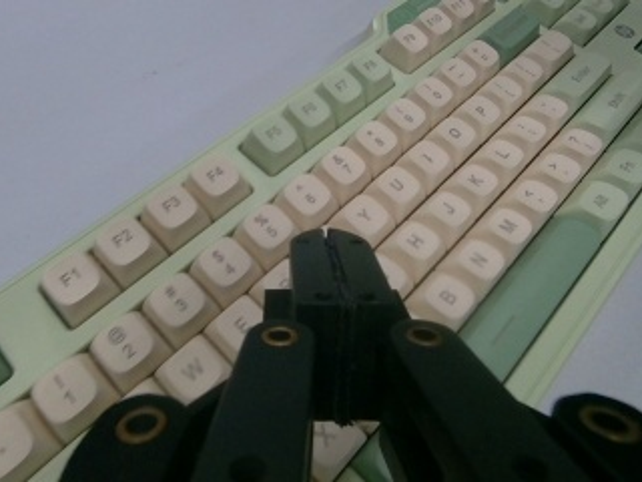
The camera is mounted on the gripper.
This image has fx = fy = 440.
Input: Give me the range from the camera to the surface at 281,171.
Output: 164 mm.
Input: The surface at 41,396 or the surface at 498,270, which one's closer?
Output: The surface at 41,396.
Input: How far from the camera would you say the surface at 59,366 is?
Output: 112 mm.
Input: How much more depth does the surface at 550,87 have than the surface at 219,280?
Output: 69 mm.
Input: Depth to the surface at 582,135, please.
Output: 185 mm.
Input: How far is the surface at 498,270 located from the surface at 550,87?
Output: 102 mm.
